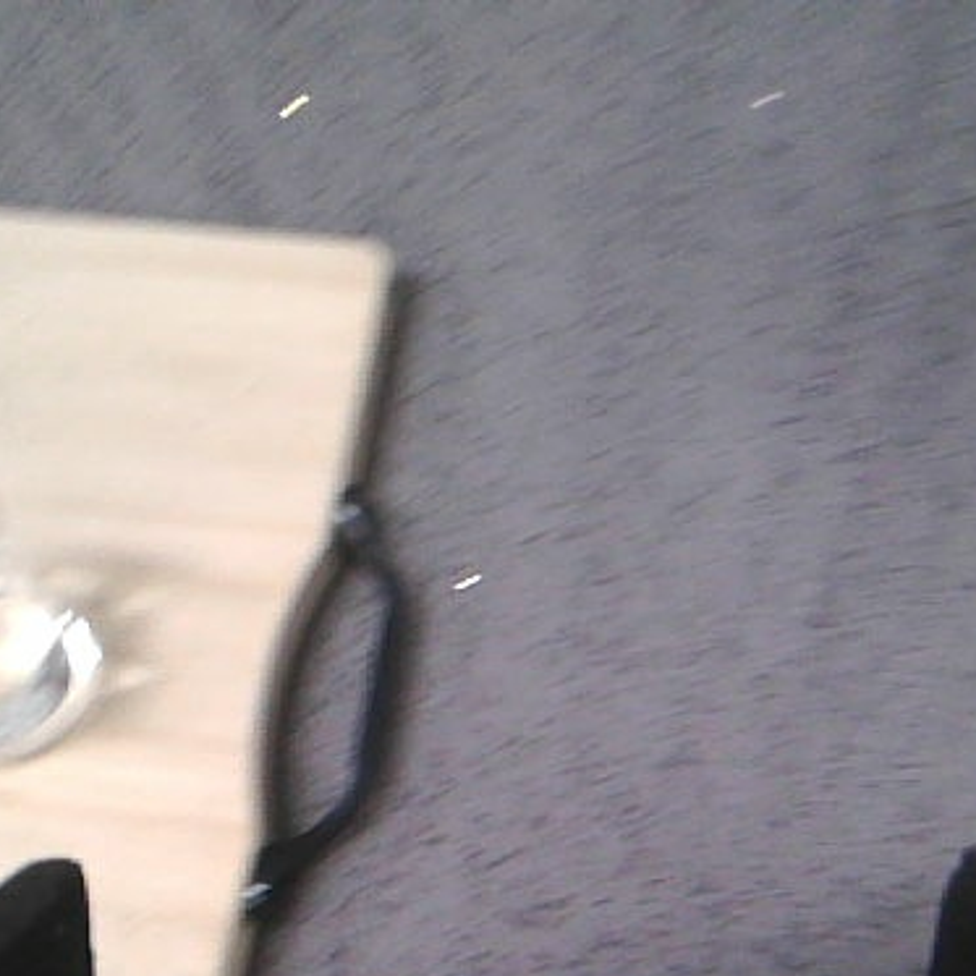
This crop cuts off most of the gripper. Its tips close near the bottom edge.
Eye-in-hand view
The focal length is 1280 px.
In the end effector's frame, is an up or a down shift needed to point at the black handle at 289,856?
down
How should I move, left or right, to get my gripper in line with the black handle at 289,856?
left
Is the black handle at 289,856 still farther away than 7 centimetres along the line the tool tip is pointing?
yes
